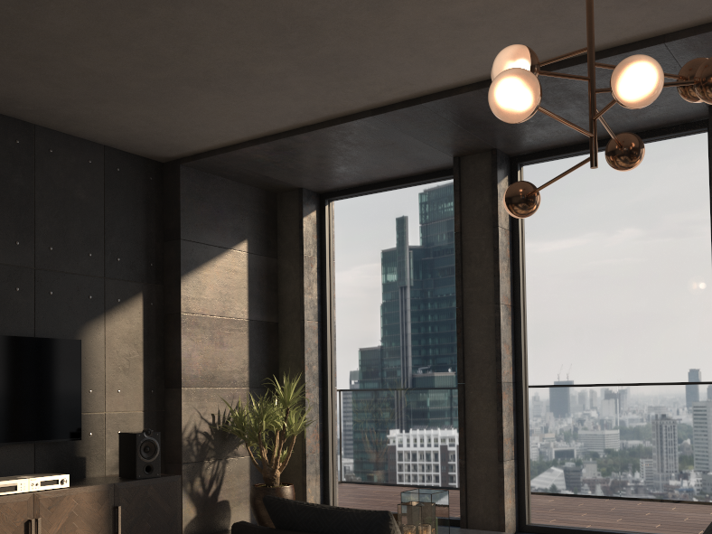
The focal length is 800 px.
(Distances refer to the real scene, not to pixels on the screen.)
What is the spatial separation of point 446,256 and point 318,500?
2475mm

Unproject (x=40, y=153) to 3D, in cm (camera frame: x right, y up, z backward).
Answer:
(-222, 79, -579)

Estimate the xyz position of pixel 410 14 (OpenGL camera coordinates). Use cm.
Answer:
(28, 127, -425)

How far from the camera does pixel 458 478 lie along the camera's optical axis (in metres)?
6.43

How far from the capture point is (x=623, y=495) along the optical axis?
566 centimetres

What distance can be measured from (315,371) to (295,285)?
806 mm

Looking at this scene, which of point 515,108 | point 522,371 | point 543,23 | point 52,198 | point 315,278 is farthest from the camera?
point 315,278

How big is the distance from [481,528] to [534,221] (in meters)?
2.43

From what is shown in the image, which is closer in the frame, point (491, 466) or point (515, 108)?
point (515, 108)

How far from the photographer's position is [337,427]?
7190mm

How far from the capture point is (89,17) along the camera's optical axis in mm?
4251

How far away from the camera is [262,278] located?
23.9ft

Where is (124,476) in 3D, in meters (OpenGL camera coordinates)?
(-1.67, -1.50, -5.63)

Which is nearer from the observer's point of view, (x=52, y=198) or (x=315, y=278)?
(x=52, y=198)

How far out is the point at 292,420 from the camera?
6.54m

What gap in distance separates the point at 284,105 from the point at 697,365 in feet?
11.0

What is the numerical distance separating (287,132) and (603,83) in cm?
223

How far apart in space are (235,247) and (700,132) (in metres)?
3.79

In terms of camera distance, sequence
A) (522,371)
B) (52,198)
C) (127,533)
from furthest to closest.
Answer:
(522,371)
(52,198)
(127,533)

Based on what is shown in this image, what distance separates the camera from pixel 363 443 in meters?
7.01

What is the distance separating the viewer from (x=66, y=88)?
516 cm

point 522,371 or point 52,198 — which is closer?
point 52,198

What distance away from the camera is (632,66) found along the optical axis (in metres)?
2.96
